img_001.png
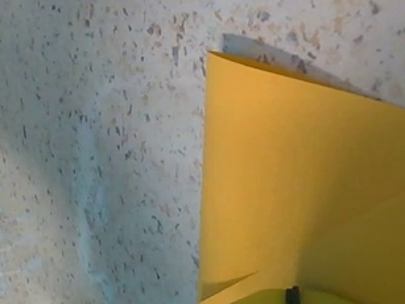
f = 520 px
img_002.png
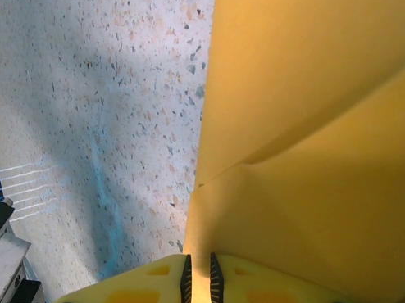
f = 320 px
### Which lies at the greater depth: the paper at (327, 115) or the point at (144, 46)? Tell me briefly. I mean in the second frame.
The point at (144, 46) is the more distant one.

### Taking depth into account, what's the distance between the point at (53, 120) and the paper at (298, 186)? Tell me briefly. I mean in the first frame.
roughly 0.127 meters

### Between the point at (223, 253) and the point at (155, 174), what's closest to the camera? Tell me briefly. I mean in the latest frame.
It looks like the point at (223, 253) is nearer.

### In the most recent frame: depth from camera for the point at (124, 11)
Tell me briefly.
That's 0.111 meters.

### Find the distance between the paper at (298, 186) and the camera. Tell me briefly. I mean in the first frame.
The camera is 0.090 meters from the paper at (298, 186).

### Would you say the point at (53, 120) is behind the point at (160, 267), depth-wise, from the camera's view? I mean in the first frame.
yes

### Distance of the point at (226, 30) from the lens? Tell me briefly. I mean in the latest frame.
About 0.074 meters from the camera.

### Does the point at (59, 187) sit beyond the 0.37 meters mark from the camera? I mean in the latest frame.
no

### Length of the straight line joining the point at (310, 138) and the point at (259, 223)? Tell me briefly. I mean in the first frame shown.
0.023 meters

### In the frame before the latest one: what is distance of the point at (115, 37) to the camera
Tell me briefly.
Roughly 0.143 meters.

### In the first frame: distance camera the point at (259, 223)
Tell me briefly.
Looks like 0.101 meters.

